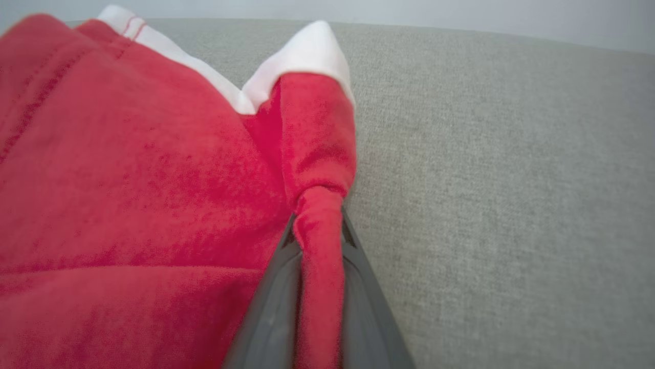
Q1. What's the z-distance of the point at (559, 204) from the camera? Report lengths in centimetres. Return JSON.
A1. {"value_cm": 10.9}

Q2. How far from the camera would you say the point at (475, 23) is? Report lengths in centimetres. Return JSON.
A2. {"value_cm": 32.9}

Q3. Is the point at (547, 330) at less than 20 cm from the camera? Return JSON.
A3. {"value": true}

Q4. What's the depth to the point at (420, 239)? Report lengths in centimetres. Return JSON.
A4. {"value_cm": 10.7}

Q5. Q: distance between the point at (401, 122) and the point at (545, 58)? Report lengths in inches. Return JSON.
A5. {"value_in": 5.3}

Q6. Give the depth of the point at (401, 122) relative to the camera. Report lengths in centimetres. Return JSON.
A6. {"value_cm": 14.6}

